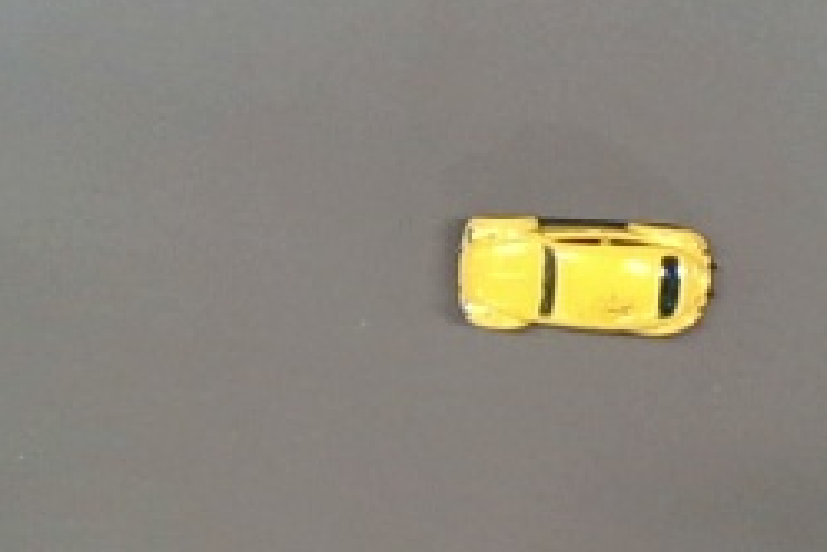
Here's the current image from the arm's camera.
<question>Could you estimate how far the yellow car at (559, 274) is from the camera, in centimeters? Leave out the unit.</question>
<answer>52.8</answer>
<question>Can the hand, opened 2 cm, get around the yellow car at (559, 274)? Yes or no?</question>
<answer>No.</answer>
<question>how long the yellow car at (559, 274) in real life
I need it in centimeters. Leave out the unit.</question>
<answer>10.4</answer>
